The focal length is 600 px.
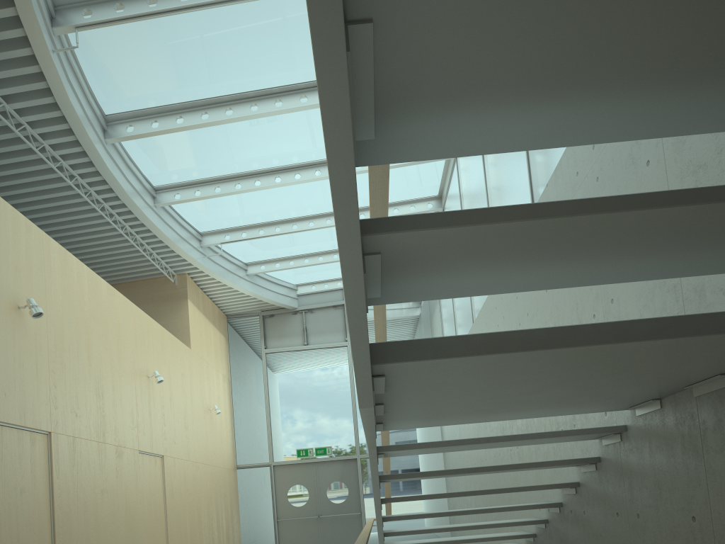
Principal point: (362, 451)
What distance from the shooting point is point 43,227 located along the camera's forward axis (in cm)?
860

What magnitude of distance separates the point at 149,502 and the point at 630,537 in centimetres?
659

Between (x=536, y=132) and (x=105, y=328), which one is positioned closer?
(x=536, y=132)

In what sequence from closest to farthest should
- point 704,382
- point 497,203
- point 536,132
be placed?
point 536,132, point 704,382, point 497,203

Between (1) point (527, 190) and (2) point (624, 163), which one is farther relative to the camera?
(1) point (527, 190)

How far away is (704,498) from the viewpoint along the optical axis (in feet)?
9.26

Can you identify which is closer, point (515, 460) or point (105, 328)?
point (515, 460)

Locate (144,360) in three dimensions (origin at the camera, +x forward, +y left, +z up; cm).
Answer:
(858, 311, 131)

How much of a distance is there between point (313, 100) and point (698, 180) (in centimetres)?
580

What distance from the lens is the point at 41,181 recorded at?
7502mm

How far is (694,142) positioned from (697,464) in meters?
1.45

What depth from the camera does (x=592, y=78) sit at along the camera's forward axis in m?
1.11

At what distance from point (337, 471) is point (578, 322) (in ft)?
31.9

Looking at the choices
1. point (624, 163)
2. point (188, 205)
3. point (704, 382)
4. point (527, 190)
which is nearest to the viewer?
point (704, 382)

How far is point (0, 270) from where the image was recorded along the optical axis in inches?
210

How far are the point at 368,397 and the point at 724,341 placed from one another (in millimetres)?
1146

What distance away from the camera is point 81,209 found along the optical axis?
26.9ft

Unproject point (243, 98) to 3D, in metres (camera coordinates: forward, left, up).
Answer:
(7.18, 1.42, 4.21)

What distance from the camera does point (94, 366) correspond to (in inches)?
276

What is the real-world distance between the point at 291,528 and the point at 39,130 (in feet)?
29.7

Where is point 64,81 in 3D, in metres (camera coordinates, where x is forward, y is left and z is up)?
(5.86, 2.90, 3.61)

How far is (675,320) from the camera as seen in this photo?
5.94 feet

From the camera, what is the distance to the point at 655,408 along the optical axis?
3.22 m
